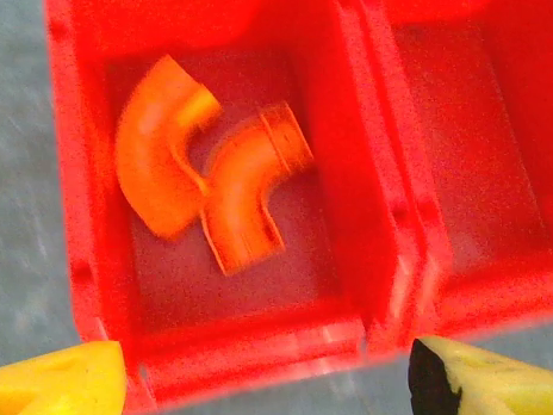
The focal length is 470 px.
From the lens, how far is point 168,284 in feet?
0.75

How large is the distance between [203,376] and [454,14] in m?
0.23

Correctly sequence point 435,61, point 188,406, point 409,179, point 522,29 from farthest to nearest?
point 435,61 > point 522,29 > point 188,406 > point 409,179

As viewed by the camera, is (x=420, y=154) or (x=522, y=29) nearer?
(x=420, y=154)

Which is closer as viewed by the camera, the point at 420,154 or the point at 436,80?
the point at 420,154

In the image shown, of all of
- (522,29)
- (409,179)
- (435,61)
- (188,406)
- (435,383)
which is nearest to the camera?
(435,383)

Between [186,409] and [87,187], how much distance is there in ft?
0.40

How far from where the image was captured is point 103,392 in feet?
0.29

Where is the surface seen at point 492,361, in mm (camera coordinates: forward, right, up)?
(81, 36, -26)

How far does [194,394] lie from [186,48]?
0.17 m

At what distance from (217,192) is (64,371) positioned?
0.15 meters

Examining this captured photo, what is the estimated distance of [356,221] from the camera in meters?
0.20

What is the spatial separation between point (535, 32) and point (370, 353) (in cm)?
18.4

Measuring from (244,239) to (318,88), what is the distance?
7.9 centimetres

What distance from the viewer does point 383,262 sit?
18.2 centimetres

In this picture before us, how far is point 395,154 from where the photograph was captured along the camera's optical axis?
177 mm

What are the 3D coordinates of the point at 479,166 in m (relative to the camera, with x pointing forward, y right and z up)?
(0.266, 0.113, 0.023)

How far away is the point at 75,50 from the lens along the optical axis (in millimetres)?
166

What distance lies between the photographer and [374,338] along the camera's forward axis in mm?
197

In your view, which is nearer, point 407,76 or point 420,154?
point 420,154

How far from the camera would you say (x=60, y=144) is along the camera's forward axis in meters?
0.16

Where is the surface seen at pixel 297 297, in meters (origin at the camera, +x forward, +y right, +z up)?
(0.236, 0.010, -0.045)

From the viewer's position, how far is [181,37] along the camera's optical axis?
22.9 cm
